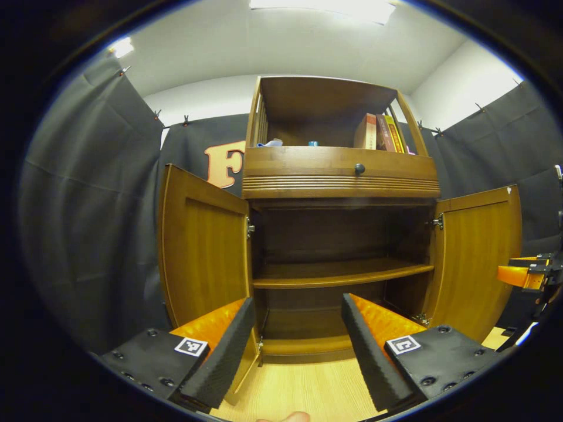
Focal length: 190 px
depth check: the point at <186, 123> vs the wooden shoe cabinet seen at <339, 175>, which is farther The point at <186, 123>.
